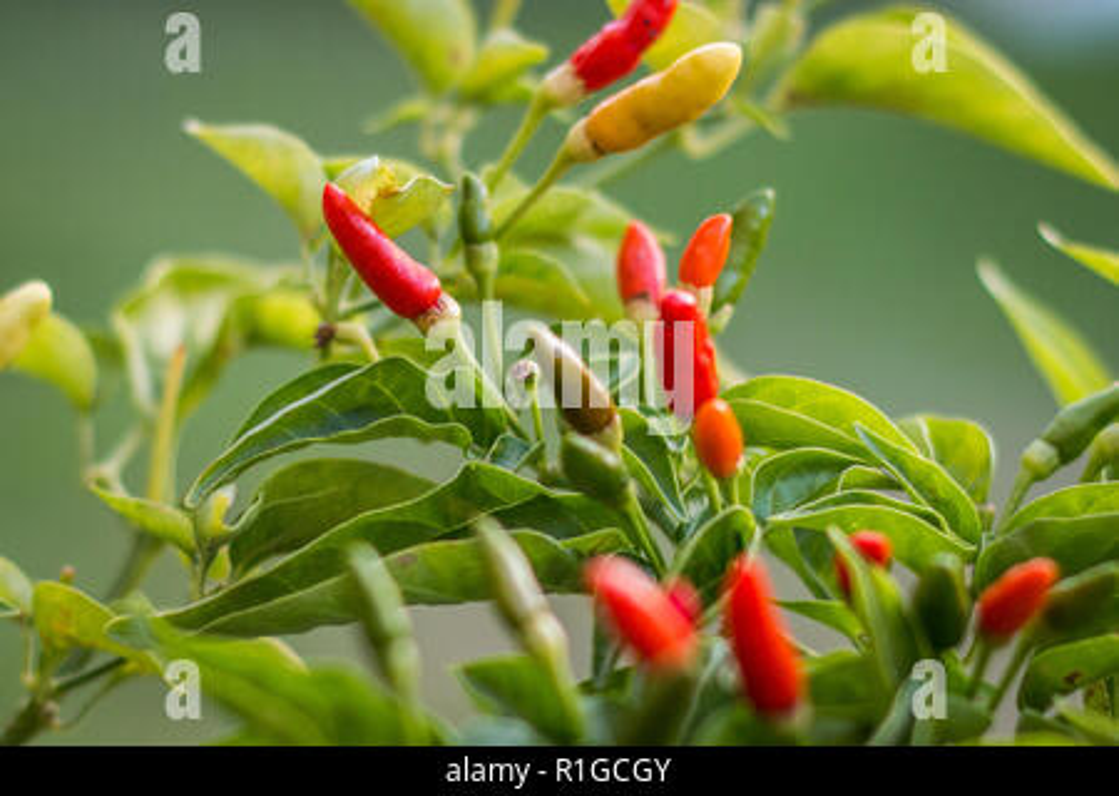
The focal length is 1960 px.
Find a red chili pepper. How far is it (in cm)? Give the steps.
Location: (762, 640)
Endpoints: (739, 558), (782, 712)
Apparent span = sqrt((782 - 739)^2 + (712 - 558)^2) = 160 px
Actual span: about 2.3 cm
Distance = focal length * actual span / apparent span = 1960 * 2.3 / 160 = 28.2 cm
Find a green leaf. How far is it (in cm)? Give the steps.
Location: (389, 538)
Endpoints: (170, 618), (583, 498)
Apparent span = sqrt((583 - 170)^2 + (618 - 498)^2) = 430 px
Actual span: about 7.3 cm
Distance = focal length * actual span / apparent span = 1960 * 7.3 / 430 = 33.3 cm
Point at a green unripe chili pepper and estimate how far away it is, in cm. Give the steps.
Location: (520, 595)
Endpoints: (481, 521), (563, 667)
Apparent span = sqrt((563 - 481)^2 + (667 - 521)^2) = 167 px
Actual span: about 2.4 cm
Distance = focal length * actual span / apparent span = 1960 * 2.4 / 167 = 28.2 cm
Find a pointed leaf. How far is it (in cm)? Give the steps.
Location: (1048, 339)
Endpoints: (980, 264), (1092, 391)
Apparent span = sqrt((1092 - 980)^2 + (391 - 264)^2) = 169 px
Actual span: about 3.7 cm
Distance = focal length * actual span / apparent span = 1960 * 3.7 / 169 = 42.9 cm
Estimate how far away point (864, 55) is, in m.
0.482
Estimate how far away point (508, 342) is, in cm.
38.0
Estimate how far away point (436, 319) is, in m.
0.360
